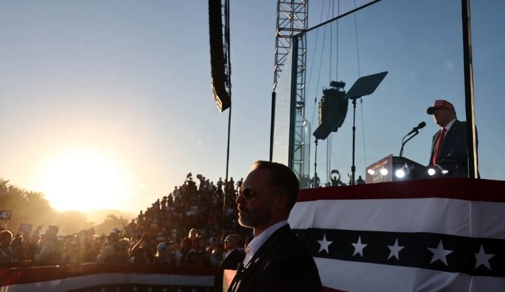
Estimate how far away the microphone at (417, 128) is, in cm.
436.3
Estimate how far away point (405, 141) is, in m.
4.46
